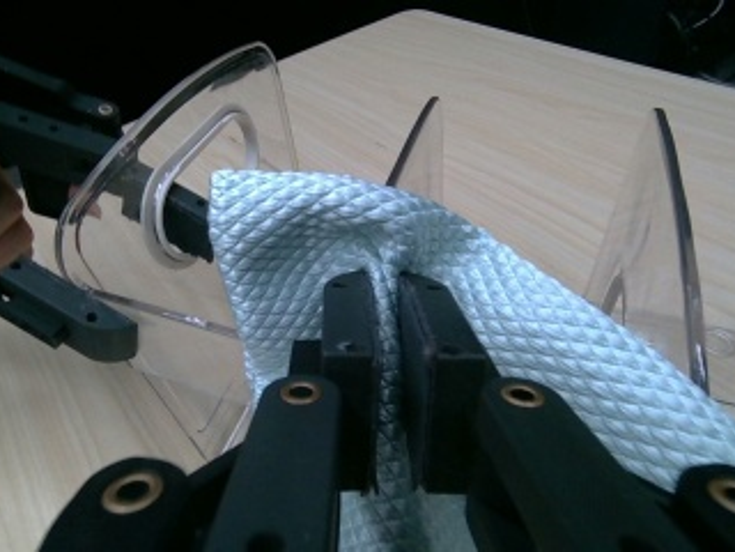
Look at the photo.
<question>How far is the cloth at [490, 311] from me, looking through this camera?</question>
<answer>102 millimeters</answer>
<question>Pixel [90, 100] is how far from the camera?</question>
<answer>182 millimeters</answer>
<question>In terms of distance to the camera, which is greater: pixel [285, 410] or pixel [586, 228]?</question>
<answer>Pixel [586, 228]</answer>
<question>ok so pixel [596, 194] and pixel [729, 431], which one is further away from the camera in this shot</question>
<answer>Pixel [596, 194]</answer>
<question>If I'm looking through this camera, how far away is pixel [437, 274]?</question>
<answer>110 millimeters</answer>
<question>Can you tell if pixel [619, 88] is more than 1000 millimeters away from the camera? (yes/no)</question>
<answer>No</answer>
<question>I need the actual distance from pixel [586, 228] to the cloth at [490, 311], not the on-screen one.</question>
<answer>257 millimeters</answer>
